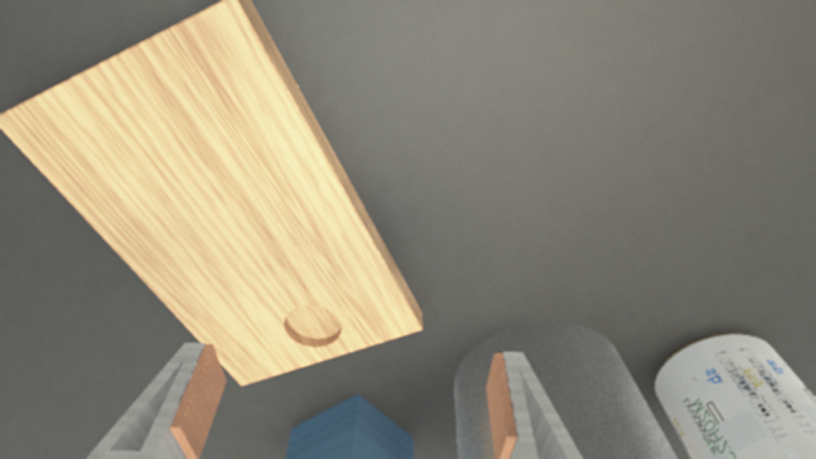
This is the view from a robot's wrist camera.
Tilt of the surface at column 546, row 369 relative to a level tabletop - 88 deg
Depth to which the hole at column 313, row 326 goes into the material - 0.2 inches
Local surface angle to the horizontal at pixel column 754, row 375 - 90 deg
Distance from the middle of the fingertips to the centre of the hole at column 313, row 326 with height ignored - 2.3 inches
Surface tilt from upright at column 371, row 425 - 0 deg
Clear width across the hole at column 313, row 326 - 0.9 inches
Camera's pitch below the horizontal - 57 deg
